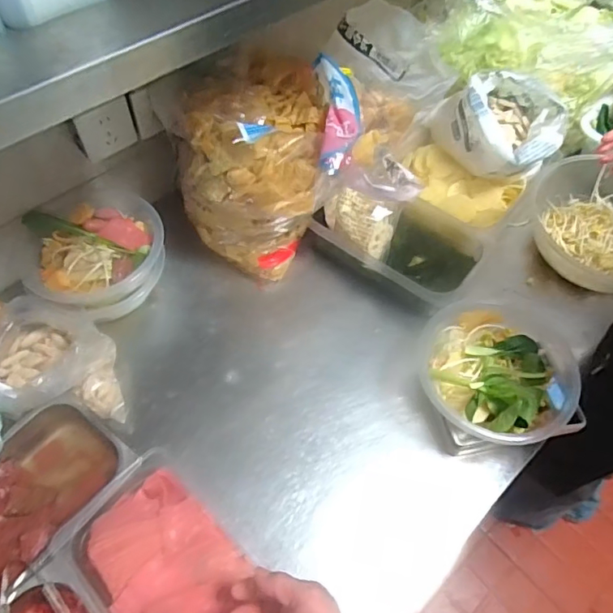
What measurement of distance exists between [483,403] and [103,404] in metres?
0.544

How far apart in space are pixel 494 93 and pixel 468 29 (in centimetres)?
14.3

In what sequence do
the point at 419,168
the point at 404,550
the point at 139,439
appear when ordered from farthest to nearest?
the point at 419,168 → the point at 139,439 → the point at 404,550

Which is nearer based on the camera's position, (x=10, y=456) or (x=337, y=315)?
(x=10, y=456)

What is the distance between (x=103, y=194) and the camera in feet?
2.869

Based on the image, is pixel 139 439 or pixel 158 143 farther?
pixel 158 143

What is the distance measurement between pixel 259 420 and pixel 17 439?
0.344 metres

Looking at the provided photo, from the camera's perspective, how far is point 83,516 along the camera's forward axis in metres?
0.638

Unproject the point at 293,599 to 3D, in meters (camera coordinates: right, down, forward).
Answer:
(-0.013, 0.278, 0.481)

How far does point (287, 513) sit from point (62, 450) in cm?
33.8

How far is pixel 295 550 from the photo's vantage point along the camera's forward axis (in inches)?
27.08

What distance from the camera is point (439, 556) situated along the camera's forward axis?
69.6cm

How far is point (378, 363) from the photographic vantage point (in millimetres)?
848

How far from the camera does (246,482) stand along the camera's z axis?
731 millimetres

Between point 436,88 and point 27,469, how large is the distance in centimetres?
85.2

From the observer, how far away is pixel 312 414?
0.788 m

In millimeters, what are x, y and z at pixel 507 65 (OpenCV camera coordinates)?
(380, -457, 962)

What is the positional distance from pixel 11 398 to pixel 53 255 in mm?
237

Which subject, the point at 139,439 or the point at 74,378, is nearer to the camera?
the point at 74,378

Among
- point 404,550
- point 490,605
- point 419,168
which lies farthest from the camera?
point 490,605

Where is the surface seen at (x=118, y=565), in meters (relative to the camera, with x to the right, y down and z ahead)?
(-0.220, 0.304, 0.596)

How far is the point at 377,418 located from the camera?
2.604 ft

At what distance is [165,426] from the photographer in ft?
2.527
